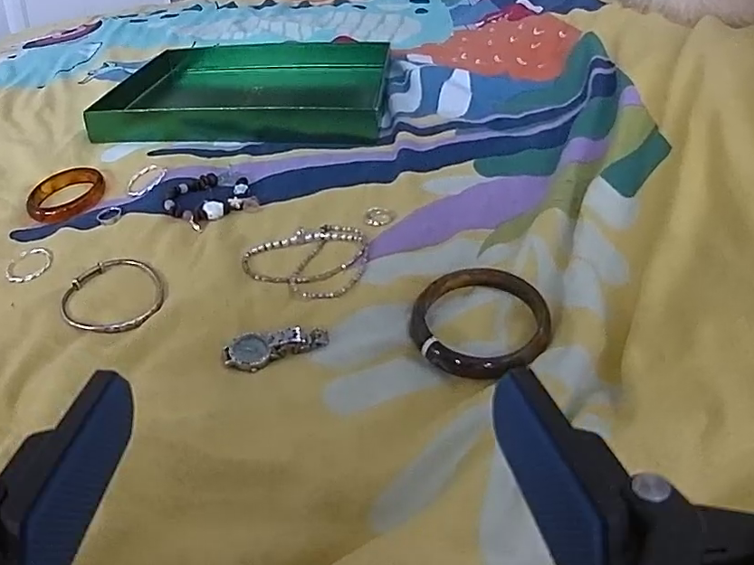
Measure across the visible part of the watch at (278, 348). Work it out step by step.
Actual size ≈ 5.8 cm
Edge pixels: (222, 356), (328, 342)
Size in pixels = √((328 − 222)² + (356 − 342)²) = 107 px
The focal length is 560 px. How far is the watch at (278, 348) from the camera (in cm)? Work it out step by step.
Depth = focal length × actual size / size in pixels = 560 × 5.8 / 107 = 30.4 cm
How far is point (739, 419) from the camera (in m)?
0.178
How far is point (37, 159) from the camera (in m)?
0.529
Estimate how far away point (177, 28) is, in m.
0.947
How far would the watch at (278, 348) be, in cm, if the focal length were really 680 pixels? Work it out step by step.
Depth = focal length × actual size / size in pixels = 680 × 5.8 / 107 = 36.9 cm
